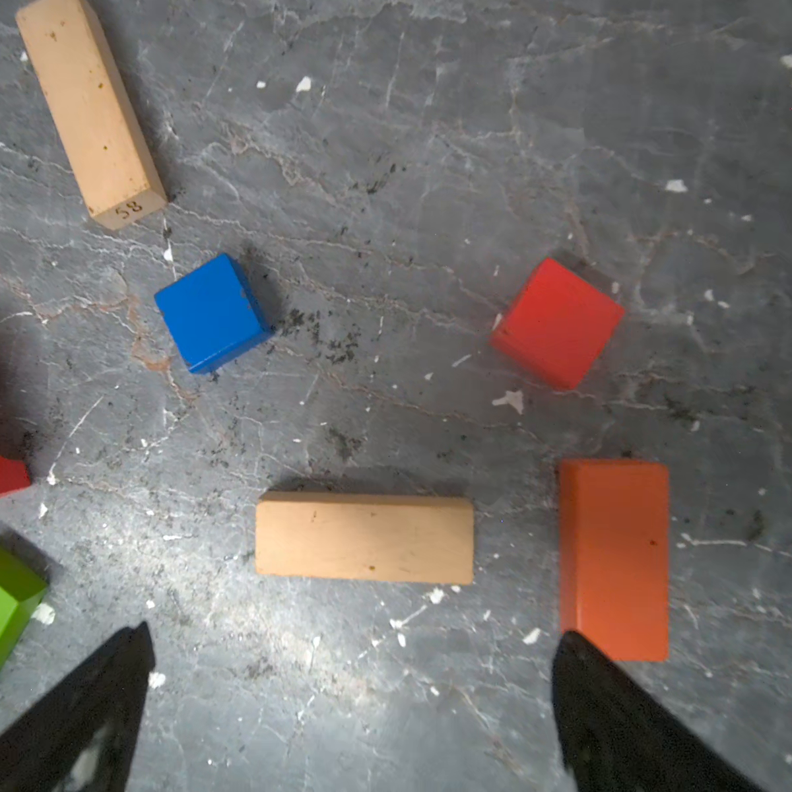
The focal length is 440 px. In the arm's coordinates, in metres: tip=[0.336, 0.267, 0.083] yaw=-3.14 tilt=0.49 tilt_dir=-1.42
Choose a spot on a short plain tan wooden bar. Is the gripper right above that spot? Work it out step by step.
Short plain tan wooden bar: at (365, 539)
Where the gripper would land: (358, 558)
Error right in the image ≈ 0.003 m
Error up in the image ≈ 0.006 m
Image right, in the arm's axes = (cos(yaw), sin(yaw)) = (cos(-3.14), sin(-3.14)) = (-1.000, -0.002)
Image up, in the arm's axes = (-sin(yaw), cos(yaw)) = (0.002, -1.000)
Move = error right * image right + error up * image up = 0.003 * (-1.000, -0.002) + 0.006 * (0.002, -1.000) = (-0.003, -0.006) m
Target = tip + move = (0.336, 0.267) + (-0.003, -0.006) = (0.333, 0.261) m
Distance to move = sqrt((-0.003)^2 + (-0.006)^2) = 0.007 m
Lined up (within 0.02 m)? 0.007 < 0.02, so yes
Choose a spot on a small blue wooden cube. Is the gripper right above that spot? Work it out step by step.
Small blue wooden cube: at (214, 311)
Where the gripper would land: (358, 558)
Error right in the image ≈ -0.050 m
Error up in the image ≈ 0.079 m
Image right, in the arm's axes = (cos(yaw), sin(yaw)) = (cos(-3.14), sin(-3.14)) = (-1.000, -0.002)
Image up, in the arm's axes = (-sin(yaw), cos(yaw)) = (0.002, -1.000)
Move = error right * image right + error up * image up = -0.050 * (-1.000, -0.002) + 0.079 * (0.002, -1.000) = (0.050, -0.079) m
Target = tip + move = (0.336, 0.267) + (0.050, -0.079) = (0.386, 0.188) m
Distance to move = sqrt(0.050^2 + (-0.079)^2) = 0.093 m
Lined up (within 0.02 m)? 0.093 >= 0.02, so no
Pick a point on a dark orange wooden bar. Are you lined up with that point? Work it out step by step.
Dark orange wooden bar: at (613, 556)
Where the gripper would land: (358, 558)
Error right in the image ≈ 0.084 m
Error up in the image ≈ 0.003 m
Image right, in the arm's axes = (cos(yaw), sin(yaw)) = (cos(-3.14), sin(-3.14)) = (-1.000, -0.002)
Image up, in the arm's axes = (-sin(yaw), cos(yaw)) = (0.002, -1.000)
Move = error right * image right + error up * image up = 0.084 * (-1.000, -0.002) + 0.003 * (0.002, -1.000) = (-0.084, -0.003) m
Target = tip + move = (0.336, 0.267) + (-0.084, -0.003) = (0.252, 0.264) m
Distance to move = sqrt((-0.084)^2 + (-0.003)^2) = 0.084 m
Lined up (within 0.02 m)? 0.084 >= 0.02, so no
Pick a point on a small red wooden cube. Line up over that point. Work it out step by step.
Small red wooden cube: at (557, 321)
Where the gripper would land: (358, 558)
Error right in the image ≈ 0.065 m
Error up in the image ≈ 0.075 m
Image right, in the arm's axes = (cos(yaw), sin(yaw)) = (cos(-3.14), sin(-3.14)) = (-1.000, -0.002)
Image up, in the arm's axes = (-sin(yaw), cos(yaw)) = (0.002, -1.000)
Move = error right * image right + error up * image up = 0.065 * (-1.000, -0.002) + 0.075 * (0.002, -1.000) = (-0.065, -0.075) m
Target = tip + move = (0.336, 0.267) + (-0.065, -0.075) = (0.271, 0.192) m
Distance to move = sqrt((-0.065)^2 + (-0.075)^2) = 0.099 m
Lined up before the move (within 0.02 m)? 0.099 >= 0.02, so no
